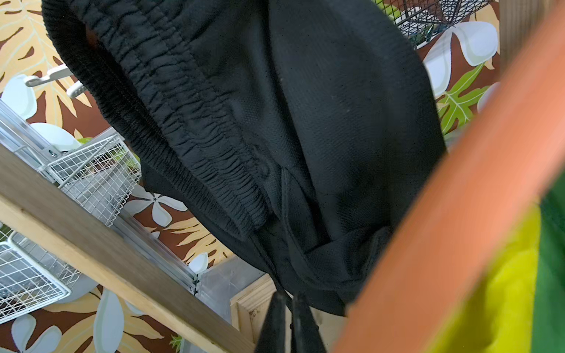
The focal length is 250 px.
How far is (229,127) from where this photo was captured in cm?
15.4

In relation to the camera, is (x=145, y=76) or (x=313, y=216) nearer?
(x=145, y=76)

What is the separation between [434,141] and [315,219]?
9.1cm

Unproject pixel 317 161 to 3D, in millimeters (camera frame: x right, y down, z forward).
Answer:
(19, -8, 135)

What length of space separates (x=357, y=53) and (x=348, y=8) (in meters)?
0.015

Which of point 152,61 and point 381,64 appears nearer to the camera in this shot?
point 381,64

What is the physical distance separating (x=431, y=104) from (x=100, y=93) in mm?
260

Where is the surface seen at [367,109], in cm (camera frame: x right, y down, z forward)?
(3.7, -2.8, 10.7)

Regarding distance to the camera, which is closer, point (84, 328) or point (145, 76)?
point (145, 76)

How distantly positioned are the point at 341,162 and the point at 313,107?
0.034 m

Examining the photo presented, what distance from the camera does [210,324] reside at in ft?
1.115

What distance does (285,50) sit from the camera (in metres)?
0.106

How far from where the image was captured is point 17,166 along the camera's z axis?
0.687ft

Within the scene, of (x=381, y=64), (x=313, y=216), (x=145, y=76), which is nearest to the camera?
(x=381, y=64)

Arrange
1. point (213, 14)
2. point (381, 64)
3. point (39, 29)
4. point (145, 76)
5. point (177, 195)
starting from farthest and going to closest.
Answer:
point (39, 29) > point (177, 195) > point (145, 76) > point (213, 14) > point (381, 64)

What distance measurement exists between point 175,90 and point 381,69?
110 millimetres

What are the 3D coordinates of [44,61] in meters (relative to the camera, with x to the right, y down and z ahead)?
(-0.405, -0.185, 0.422)

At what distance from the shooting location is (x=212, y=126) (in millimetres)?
152

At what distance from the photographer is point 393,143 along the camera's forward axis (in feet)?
0.357

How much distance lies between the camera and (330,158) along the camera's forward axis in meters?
0.133

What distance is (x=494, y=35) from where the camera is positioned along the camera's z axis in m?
0.514

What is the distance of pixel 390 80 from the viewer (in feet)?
0.301

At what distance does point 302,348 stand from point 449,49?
2.113 ft
